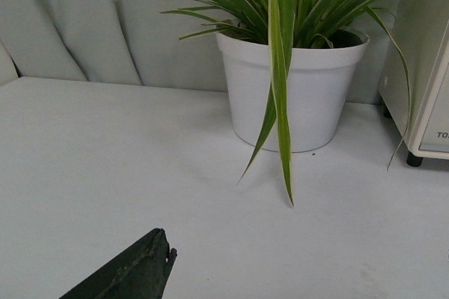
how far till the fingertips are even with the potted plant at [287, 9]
It's 25.8 cm.
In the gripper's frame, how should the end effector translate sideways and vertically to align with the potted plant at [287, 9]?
It's 0.4 cm right and 4.8 cm up in the gripper's frame.
